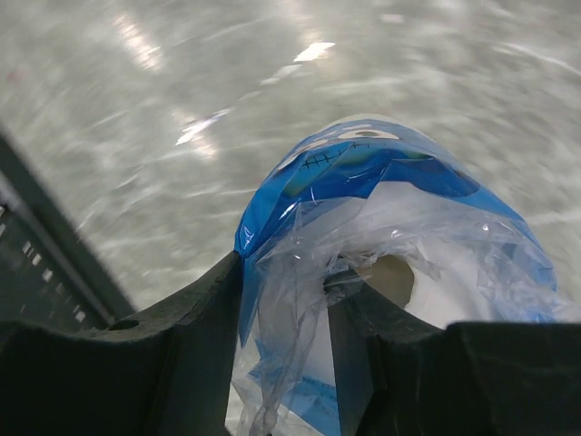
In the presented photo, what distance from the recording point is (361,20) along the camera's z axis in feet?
0.709

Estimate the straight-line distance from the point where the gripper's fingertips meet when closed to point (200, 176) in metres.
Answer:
0.119

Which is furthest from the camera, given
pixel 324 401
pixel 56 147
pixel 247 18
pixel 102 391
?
pixel 56 147

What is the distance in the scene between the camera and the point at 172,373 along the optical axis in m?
0.067

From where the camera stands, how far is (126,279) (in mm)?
260

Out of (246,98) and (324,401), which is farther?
(246,98)

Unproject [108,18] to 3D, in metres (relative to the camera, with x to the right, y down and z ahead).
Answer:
(-0.119, -0.125, 0.222)

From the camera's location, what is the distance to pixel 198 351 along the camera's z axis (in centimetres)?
8.4

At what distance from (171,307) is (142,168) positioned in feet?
0.594

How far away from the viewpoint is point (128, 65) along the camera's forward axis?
22.8 cm

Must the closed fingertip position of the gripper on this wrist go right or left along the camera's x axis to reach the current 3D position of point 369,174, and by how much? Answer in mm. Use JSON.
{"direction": "right", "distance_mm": 28}

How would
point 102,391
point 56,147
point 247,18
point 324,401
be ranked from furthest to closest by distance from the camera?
point 56,147 > point 247,18 > point 324,401 > point 102,391

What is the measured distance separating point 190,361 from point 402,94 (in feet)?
0.668

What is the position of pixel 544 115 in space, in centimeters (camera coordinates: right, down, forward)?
(15.6, -6.4, 22.3)

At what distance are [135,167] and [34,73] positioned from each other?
0.088 metres

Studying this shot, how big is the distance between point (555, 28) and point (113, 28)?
27.2 cm

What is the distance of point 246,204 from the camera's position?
9.61 inches

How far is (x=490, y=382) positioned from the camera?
0.100ft

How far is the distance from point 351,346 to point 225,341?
0.159 ft

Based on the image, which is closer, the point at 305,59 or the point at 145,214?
the point at 305,59

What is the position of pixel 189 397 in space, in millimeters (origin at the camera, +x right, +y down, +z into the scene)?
(-24, 39, 77)

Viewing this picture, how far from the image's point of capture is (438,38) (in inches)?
8.52

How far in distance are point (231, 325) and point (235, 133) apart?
0.145 meters

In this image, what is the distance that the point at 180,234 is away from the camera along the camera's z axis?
25.1 centimetres

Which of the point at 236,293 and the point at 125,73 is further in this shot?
the point at 125,73

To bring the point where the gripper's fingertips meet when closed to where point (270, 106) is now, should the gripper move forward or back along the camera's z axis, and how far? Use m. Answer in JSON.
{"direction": "forward", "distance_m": 0.080}

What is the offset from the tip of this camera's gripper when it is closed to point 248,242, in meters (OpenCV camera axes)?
(-0.012, -0.009, -0.023)
